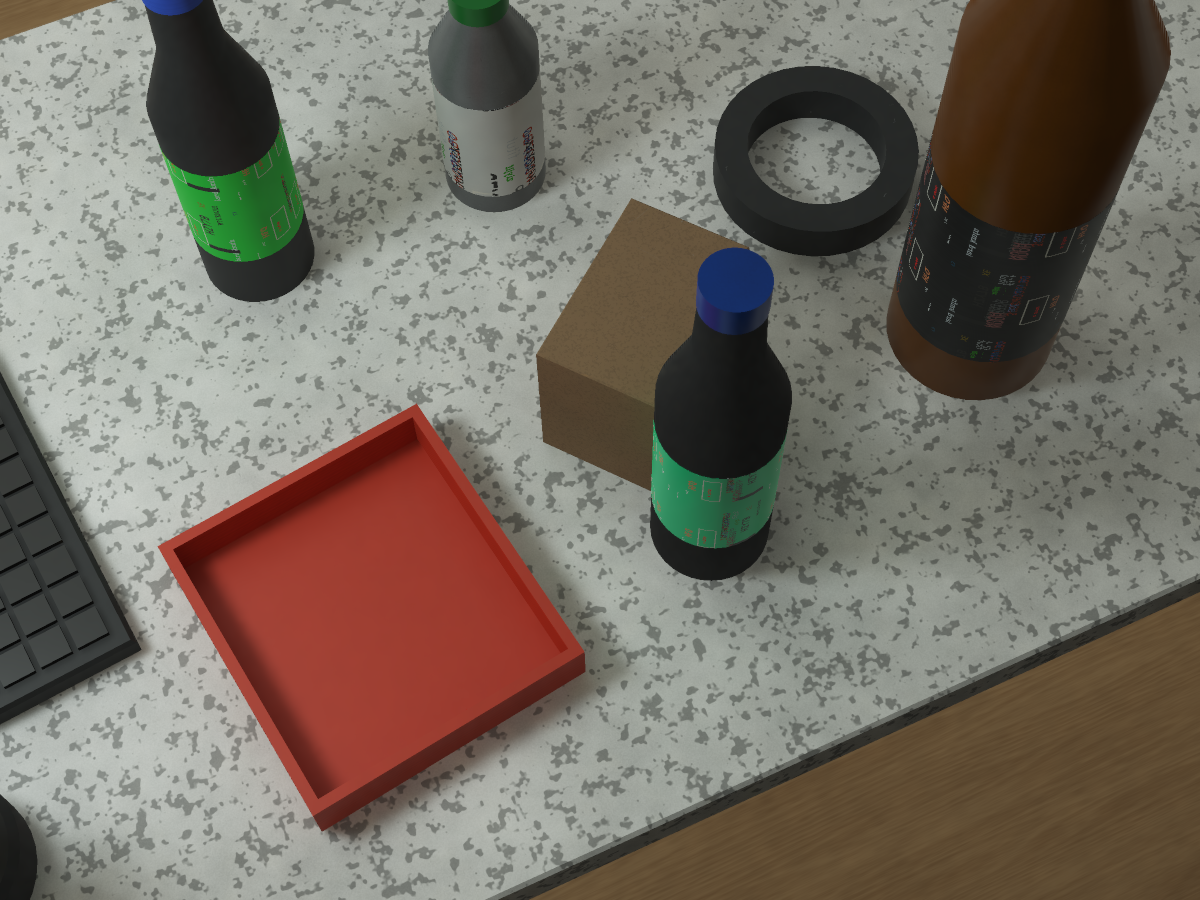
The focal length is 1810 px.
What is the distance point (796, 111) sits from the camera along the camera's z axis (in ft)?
3.355

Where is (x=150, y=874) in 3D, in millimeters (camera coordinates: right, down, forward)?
(-208, 196, 836)

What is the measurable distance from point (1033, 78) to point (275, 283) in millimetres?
424

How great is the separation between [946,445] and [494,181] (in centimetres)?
27.9

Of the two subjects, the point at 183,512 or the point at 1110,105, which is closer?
the point at 1110,105

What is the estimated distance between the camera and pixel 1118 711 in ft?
5.985

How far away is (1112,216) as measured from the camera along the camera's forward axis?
0.997 meters

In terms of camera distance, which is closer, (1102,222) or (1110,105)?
(1110,105)

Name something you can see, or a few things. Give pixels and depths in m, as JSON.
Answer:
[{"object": "bottle", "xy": [720, 425], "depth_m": 0.766}]

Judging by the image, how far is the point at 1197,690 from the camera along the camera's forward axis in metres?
1.833

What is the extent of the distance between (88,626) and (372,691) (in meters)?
0.141

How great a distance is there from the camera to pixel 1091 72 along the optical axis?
724 mm

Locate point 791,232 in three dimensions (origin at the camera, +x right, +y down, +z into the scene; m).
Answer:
(0.103, -0.117, 0.970)

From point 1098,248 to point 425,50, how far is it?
0.399 meters

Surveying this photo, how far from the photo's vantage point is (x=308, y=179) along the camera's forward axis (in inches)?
39.88

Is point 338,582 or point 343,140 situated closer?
point 338,582

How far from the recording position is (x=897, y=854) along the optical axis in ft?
5.776

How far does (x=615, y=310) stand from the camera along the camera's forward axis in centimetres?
86.5
